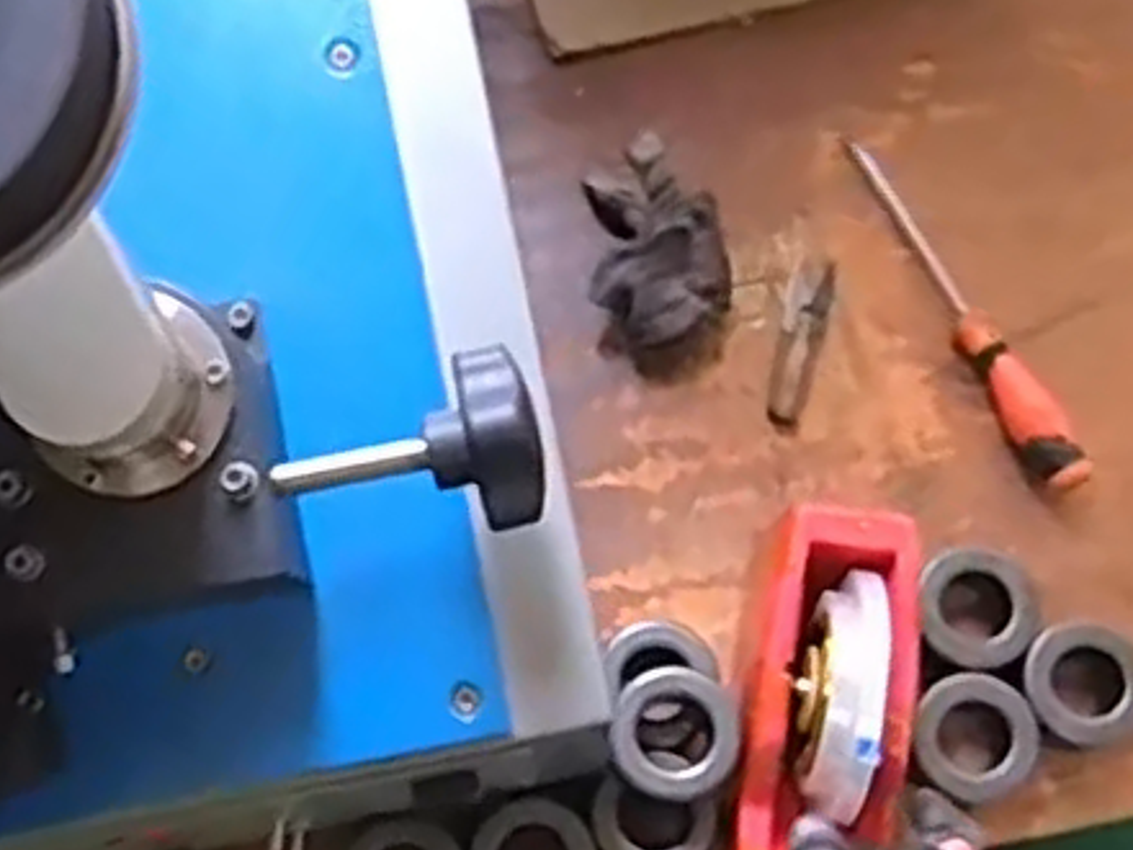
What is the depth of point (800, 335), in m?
0.80
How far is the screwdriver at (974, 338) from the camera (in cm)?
79.1
